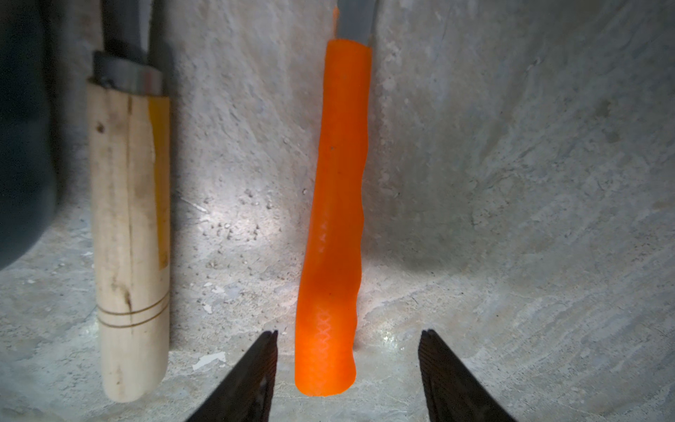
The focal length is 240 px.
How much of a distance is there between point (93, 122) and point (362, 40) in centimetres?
8.9

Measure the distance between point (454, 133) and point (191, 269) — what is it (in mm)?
130

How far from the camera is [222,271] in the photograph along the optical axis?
0.113 m

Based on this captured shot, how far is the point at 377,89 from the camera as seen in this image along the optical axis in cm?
9.0

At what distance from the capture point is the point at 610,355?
0.482ft

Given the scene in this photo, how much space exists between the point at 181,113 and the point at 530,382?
235 mm

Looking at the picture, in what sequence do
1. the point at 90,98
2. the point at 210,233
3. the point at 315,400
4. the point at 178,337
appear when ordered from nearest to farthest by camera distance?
the point at 90,98, the point at 210,233, the point at 178,337, the point at 315,400

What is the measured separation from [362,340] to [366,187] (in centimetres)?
8.3

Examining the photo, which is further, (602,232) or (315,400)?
(315,400)

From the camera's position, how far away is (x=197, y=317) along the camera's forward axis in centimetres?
12.2

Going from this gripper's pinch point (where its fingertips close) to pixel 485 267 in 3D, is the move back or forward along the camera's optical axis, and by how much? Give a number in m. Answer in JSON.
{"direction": "forward", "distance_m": 0.025}

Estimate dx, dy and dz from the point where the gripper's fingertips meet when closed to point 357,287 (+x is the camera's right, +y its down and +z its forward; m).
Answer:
(0.005, -0.021, 0.001)

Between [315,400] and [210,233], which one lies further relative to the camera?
[315,400]

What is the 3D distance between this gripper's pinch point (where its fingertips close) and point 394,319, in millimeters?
44

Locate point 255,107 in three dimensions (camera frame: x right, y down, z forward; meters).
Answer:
(-0.033, -0.036, 0.089)

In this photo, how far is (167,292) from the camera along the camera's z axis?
0.104m

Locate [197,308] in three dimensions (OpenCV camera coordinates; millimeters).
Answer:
(-74, 47, 120)

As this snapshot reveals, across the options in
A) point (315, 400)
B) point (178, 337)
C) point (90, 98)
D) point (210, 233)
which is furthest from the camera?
point (315, 400)

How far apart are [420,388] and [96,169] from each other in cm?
18.8

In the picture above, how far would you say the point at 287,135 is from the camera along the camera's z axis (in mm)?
93

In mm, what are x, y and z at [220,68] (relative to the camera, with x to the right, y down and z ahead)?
(-44, -47, 84)

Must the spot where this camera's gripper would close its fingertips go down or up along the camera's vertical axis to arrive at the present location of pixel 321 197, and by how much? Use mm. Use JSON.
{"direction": "up", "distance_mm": 55}

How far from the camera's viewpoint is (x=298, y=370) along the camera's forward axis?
4.06 inches

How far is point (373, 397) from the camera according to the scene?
5.90 inches

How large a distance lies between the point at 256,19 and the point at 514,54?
0.308ft

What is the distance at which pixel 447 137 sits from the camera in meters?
0.097

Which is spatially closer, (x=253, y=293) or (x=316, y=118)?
(x=316, y=118)
